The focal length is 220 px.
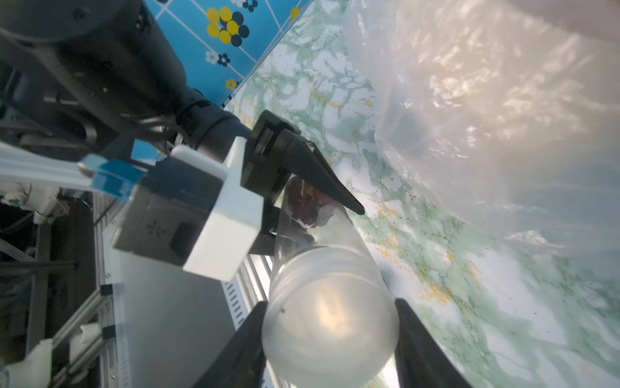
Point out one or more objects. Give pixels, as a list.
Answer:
- clear jar [322,242]

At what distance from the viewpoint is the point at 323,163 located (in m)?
0.171

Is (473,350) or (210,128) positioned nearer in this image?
(210,128)

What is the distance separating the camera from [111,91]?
0.411ft

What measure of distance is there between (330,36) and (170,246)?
50.3 centimetres

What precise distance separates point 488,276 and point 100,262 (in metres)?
0.935

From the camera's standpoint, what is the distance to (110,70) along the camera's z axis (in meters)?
0.116

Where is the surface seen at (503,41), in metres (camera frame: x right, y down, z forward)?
(0.064, -0.049, 0.077)

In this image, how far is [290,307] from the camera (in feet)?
0.250

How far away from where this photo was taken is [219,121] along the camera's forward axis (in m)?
0.168

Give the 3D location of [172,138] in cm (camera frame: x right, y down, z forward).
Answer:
(-11.5, -3.7, 16.6)

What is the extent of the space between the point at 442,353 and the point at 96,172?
0.437ft

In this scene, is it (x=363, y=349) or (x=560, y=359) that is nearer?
(x=363, y=349)

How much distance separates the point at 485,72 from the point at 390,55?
1.95 inches

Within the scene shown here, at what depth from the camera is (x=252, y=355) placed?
7.4cm

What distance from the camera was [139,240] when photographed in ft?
0.253

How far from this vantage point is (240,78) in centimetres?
62.2

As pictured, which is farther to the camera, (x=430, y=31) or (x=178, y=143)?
(x=178, y=143)
